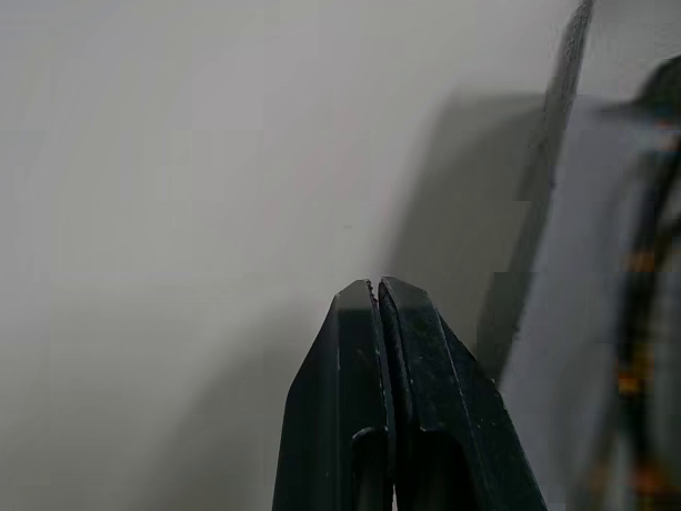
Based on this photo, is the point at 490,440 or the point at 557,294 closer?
the point at 490,440

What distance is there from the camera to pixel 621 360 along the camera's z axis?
10.4cm

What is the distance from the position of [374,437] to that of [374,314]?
0.024 m

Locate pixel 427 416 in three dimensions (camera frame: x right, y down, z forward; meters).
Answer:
(0.012, 0.022, 0.059)

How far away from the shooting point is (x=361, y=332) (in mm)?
72

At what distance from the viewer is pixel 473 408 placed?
0.203ft

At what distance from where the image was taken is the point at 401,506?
0.214 ft

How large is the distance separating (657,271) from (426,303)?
75mm

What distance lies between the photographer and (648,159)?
120 millimetres

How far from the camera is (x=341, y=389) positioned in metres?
0.063

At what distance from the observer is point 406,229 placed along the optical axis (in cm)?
15.5

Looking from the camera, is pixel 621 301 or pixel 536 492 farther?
pixel 621 301

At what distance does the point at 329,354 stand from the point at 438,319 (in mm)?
20

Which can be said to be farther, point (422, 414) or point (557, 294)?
point (557, 294)

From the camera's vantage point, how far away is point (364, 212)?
0.523 feet

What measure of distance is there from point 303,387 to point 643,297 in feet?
0.307

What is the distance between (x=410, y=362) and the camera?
6.6cm

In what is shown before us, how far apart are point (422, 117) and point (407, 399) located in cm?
14.0

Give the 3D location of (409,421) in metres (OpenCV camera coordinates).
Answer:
(0.009, 0.023, 0.060)

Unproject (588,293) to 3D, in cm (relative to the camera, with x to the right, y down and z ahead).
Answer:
(6.2, 1.0, 11.0)

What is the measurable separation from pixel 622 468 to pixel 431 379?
0.211ft
